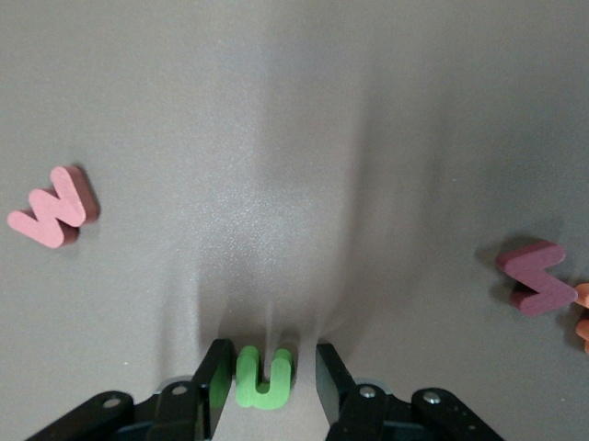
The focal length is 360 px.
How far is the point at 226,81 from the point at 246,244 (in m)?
0.07

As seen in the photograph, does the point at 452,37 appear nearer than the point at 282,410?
Yes

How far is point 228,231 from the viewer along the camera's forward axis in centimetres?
14.8

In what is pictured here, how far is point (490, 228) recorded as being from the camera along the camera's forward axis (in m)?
0.14

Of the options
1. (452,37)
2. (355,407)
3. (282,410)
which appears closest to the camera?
(355,407)

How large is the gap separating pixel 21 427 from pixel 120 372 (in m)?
0.06

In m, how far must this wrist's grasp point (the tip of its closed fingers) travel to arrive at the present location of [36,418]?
0.12

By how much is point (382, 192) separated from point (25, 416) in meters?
0.19

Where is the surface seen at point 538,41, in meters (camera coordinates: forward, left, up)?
(0.130, -0.089, 0.067)

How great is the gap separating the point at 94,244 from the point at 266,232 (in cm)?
7.6

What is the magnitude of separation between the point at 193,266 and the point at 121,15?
4.14 inches

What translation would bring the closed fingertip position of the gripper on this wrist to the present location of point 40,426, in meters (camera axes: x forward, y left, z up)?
(0.003, 0.110, -0.033)

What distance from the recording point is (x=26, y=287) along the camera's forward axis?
0.16 m

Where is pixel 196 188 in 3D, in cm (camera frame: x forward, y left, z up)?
(14.7, 4.2, 1.5)

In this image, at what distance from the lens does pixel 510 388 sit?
146 millimetres

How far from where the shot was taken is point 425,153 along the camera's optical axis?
0.14 metres

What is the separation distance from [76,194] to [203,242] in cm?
5.5

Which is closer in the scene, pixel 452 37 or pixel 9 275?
pixel 452 37

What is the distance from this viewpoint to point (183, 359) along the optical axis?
0.514 feet

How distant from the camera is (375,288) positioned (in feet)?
0.48

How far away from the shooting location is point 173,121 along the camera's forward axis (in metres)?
0.14

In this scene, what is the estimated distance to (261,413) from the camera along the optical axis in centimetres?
15.7

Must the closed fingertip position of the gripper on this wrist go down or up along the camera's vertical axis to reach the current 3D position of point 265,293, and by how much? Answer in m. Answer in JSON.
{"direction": "up", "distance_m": 0.033}

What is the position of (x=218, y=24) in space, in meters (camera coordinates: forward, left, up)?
(0.138, 0.031, 0.078)

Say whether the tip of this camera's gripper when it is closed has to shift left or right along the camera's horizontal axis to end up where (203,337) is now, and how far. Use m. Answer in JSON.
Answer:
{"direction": "left", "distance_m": 0.030}

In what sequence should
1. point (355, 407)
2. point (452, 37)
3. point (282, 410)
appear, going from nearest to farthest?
point (355, 407) → point (452, 37) → point (282, 410)
